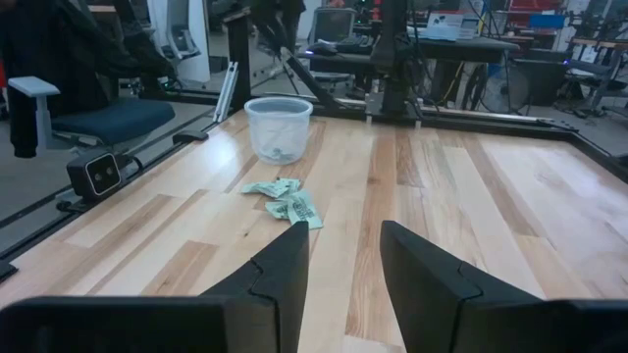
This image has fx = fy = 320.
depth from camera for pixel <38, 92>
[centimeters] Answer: approximately 104.9 cm
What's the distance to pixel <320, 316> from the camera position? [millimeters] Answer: approximately 256 mm
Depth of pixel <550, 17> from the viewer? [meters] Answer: approximately 3.282 m
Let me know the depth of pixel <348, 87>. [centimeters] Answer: approximately 121.4 cm
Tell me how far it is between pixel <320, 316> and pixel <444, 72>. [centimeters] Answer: approximately 138.4 cm
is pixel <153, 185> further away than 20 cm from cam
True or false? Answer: true
